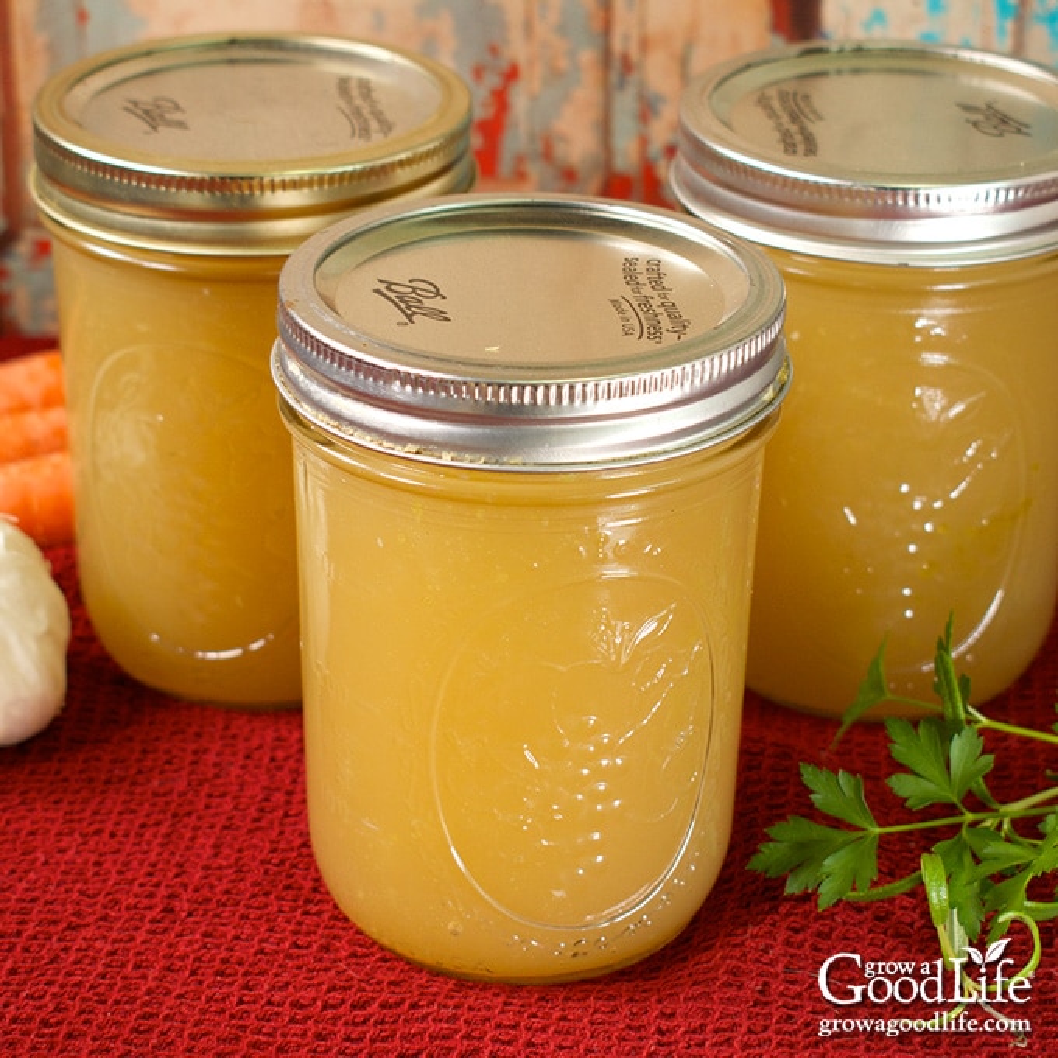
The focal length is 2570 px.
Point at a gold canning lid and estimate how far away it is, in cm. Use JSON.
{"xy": [243, 137], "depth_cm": 53.5}
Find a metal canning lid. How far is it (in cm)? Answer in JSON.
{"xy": [529, 330], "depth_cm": 45.4}
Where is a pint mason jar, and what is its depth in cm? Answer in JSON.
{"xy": [528, 568], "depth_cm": 44.7}
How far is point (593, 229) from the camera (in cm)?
49.9
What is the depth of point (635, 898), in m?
0.48
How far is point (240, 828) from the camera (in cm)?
53.1
